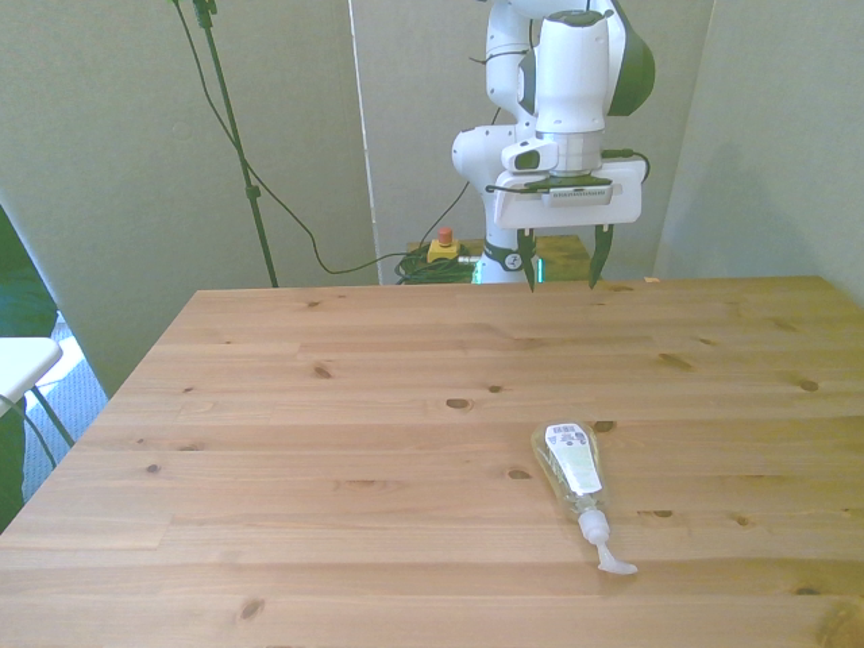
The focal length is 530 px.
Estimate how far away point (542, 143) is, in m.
0.668
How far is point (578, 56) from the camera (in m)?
0.603
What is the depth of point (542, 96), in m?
0.647
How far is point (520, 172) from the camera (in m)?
0.674
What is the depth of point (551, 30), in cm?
61.2
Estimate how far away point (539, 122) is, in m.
0.671
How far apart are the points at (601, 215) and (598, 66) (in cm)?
18.5
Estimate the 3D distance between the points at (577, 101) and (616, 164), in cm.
11.2
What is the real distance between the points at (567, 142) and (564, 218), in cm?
10.5
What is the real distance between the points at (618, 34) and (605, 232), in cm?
26.9
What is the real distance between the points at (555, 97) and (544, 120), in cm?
3.2
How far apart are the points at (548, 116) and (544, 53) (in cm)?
7.1
